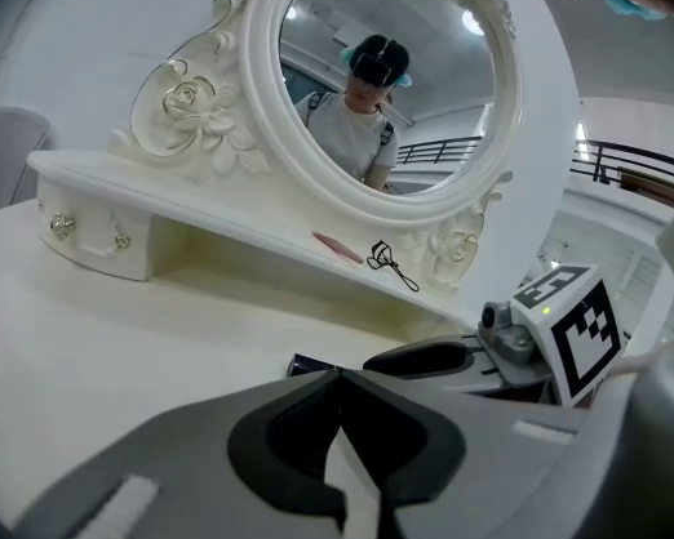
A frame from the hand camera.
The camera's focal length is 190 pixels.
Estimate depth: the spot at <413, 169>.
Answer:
409.3 centimetres
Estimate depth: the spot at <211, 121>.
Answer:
18.7 centimetres
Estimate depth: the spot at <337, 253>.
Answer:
22.2 centimetres
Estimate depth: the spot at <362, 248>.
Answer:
31.0 centimetres
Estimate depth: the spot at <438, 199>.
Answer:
30.7 centimetres
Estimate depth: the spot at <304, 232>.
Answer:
24.7 centimetres
